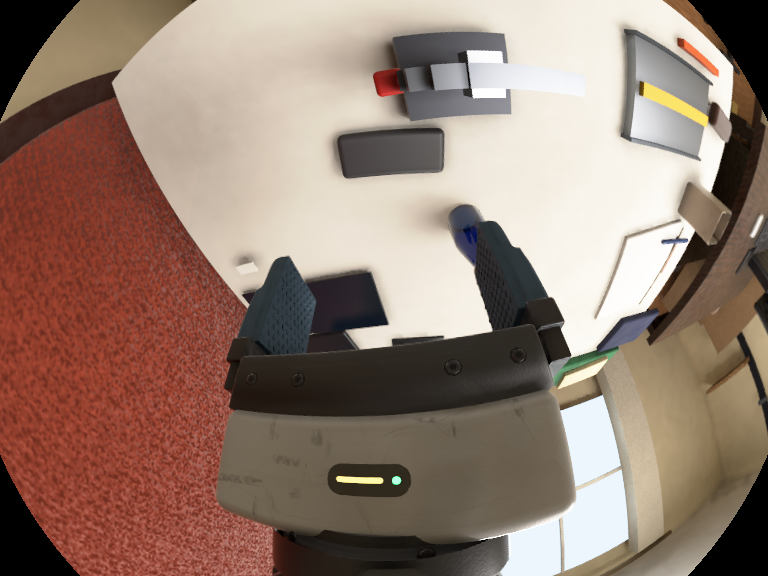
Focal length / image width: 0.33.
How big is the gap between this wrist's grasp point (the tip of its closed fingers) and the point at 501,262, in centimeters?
6.0

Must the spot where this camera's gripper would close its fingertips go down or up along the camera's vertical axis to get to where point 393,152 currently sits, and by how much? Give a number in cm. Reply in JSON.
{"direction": "up", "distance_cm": 14.9}

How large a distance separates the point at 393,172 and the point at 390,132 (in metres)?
0.05

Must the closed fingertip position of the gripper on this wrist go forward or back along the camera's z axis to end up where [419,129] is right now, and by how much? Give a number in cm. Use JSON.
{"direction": "forward", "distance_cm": 12.2}

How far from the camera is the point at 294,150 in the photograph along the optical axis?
0.913 feet

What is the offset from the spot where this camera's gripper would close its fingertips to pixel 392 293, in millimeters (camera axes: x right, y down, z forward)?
(15, 22, 352)

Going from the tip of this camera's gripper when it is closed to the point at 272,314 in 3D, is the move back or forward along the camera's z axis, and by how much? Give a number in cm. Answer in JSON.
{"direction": "back", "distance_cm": 2.9}

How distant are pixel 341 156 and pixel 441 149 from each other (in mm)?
121

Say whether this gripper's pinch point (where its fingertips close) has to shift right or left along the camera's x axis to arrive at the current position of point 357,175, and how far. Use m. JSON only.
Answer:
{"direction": "left", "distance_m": 0.034}

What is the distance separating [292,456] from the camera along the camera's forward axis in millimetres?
50

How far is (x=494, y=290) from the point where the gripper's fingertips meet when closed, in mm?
57

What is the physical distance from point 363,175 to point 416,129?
0.09 metres

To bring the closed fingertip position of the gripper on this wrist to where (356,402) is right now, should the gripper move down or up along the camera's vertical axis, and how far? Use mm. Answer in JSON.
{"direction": "down", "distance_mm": 41}

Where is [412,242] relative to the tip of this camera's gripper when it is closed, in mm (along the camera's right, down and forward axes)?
(44, -60, 263)

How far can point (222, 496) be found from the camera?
0.139ft

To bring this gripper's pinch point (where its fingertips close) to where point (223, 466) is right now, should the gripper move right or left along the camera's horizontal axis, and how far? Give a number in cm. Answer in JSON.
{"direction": "left", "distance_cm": 4.7}

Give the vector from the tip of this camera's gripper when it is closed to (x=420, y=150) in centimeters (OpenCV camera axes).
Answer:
(4.2, -15.2, 13.7)

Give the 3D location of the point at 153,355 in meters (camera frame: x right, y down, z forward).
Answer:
(-0.397, 0.116, 0.295)

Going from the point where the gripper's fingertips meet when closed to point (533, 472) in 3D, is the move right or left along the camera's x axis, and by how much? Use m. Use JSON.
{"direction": "right", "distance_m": 0.031}

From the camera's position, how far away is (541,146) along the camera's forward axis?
0.862ft
